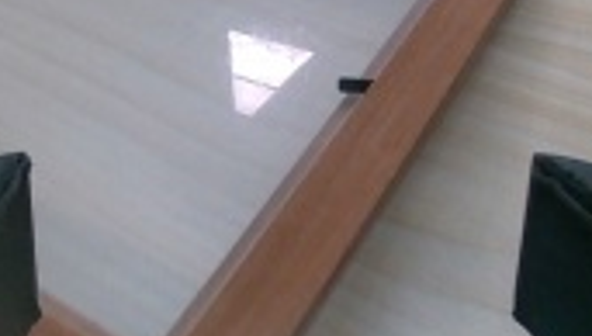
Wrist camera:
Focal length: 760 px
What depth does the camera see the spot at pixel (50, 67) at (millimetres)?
About 248mm.
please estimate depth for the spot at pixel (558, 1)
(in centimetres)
About 23.7cm.
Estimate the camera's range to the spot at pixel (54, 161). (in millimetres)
About 227mm.
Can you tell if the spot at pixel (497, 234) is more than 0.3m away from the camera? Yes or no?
No.
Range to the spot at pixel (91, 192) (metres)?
About 0.219m.
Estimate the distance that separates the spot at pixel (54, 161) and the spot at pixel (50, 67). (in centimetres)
About 3.9cm.
